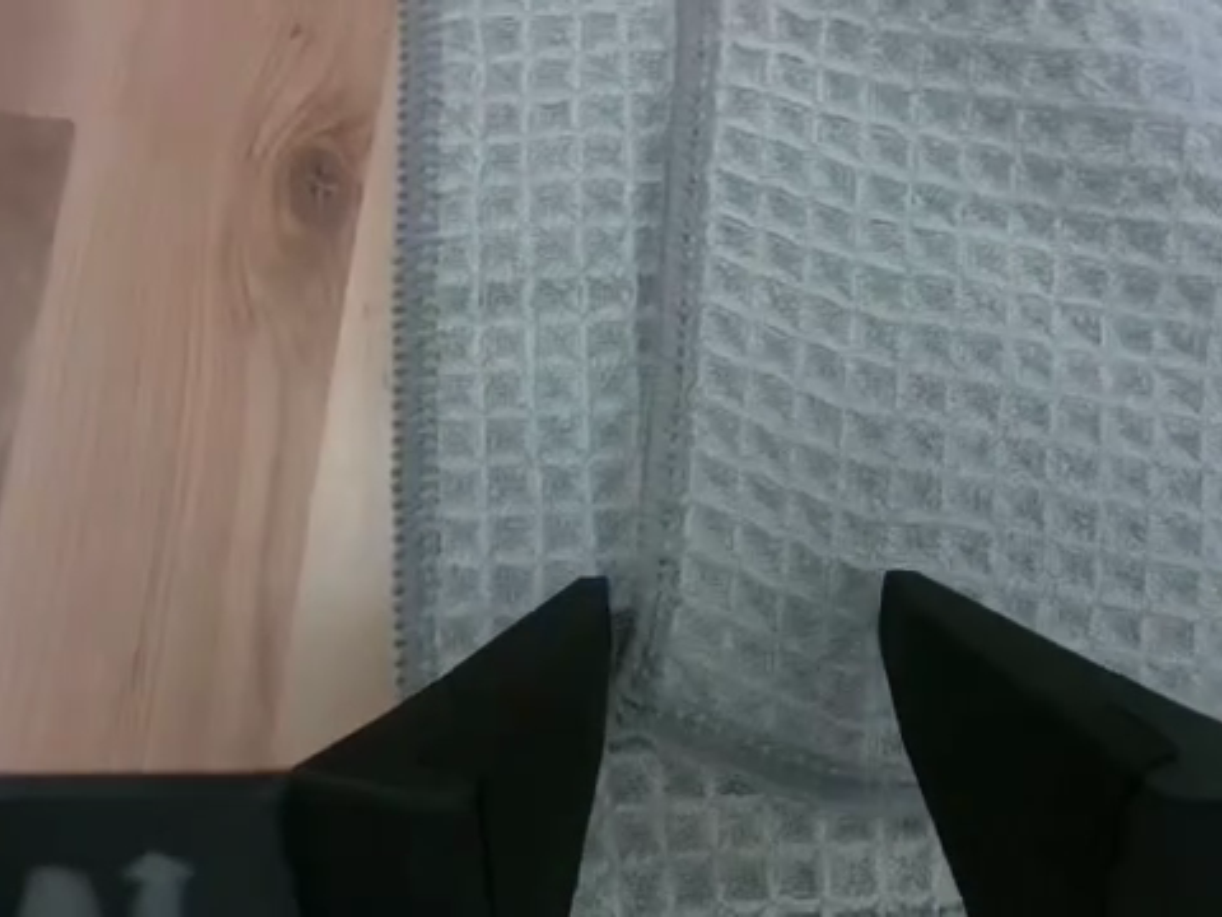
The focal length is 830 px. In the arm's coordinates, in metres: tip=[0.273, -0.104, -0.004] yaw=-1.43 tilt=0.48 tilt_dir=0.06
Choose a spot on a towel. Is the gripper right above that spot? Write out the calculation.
Towel: at (991, 355)
Going straight down, the gripper lands at: (738, 609)
Error right in the picture ≈ 0.036 m
Error up in the picture ≈ 0.035 m
Picture right, in the arm's axes = (cos(yaw), sin(yaw)) = (cos(-1.43), sin(-1.43)) = (0.140, -0.990)
Picture up, in the arm's axes = (-sin(yaw), cos(yaw)) = (0.990, 0.140)
Move = error right · picture right + error up · picture up = 0.036 · (0.140, -0.990) + 0.035 · (0.990, 0.140) = (0.040, -0.031) m
Goal = tip + move = (0.273, -0.104) + (0.040, -0.031) = (0.313, -0.135) m
Distance to move = √(0.040² + (-0.031)²) = 0.051 m
Lined up (within 0.02 m)? 0.051 ≥ 0.02, so no
